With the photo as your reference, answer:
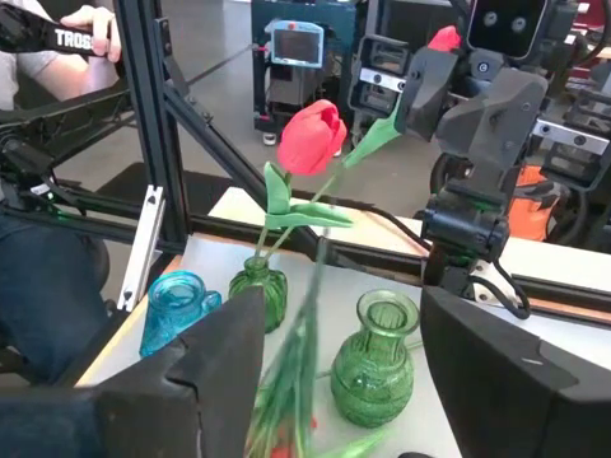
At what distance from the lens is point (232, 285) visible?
45.5 centimetres

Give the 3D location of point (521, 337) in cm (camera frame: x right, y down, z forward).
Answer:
(4.0, 2.0, 7.5)

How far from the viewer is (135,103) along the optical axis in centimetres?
44.0

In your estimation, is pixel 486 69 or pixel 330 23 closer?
pixel 486 69

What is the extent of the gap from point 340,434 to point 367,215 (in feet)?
1.195

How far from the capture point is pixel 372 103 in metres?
0.325

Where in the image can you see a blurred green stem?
(303, 332)

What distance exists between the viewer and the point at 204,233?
0.585 metres

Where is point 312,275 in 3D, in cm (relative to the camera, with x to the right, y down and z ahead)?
(0.9, 5.8, 51.5)

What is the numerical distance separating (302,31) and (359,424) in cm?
218.8

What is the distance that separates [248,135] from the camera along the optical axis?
271.0 cm

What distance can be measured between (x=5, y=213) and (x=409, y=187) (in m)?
2.010

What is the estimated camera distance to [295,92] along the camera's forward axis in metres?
2.490

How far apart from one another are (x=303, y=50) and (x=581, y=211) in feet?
5.197

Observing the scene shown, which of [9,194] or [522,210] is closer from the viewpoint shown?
[9,194]

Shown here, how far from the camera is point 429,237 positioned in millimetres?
466

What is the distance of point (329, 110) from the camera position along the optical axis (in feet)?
0.691

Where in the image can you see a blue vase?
[180, 319]

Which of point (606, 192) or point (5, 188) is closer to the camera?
point (5, 188)
